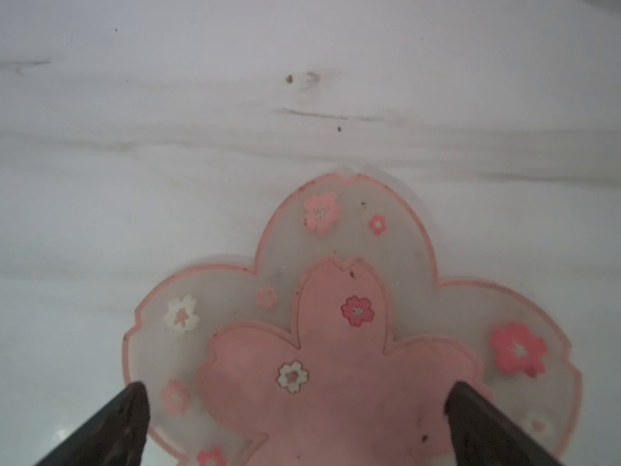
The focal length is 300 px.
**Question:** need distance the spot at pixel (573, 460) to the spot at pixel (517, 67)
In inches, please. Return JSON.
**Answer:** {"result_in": 5.2}

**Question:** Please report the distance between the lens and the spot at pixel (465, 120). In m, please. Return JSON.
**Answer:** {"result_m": 0.121}

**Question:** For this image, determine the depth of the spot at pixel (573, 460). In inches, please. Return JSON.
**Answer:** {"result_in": 4.2}

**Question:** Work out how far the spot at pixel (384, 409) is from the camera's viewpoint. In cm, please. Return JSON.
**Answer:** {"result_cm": 10.7}

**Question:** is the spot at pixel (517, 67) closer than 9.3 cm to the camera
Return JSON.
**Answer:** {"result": false}

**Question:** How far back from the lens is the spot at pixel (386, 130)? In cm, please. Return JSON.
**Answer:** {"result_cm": 12.0}

